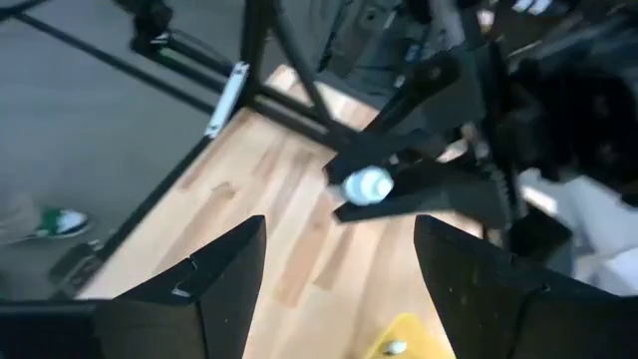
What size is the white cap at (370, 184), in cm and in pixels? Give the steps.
True size ≈ 2.4 cm
Edges: (341, 191), (392, 180)
Size in pixels = √((392 − 341)² + (191 − 180)²) = 52 px
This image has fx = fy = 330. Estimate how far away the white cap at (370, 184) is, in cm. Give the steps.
Depth = focal length × true size ÷ size in pixels = 330 × 2.4 ÷ 52 = 15.2 cm
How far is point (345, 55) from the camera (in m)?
1.95
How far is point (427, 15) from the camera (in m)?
0.16
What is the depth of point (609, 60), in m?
0.13
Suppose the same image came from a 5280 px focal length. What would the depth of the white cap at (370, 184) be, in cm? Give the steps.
Depth = focal length × true size ÷ size in pixels = 5280 × 2.4 ÷ 52 = 243.7 cm
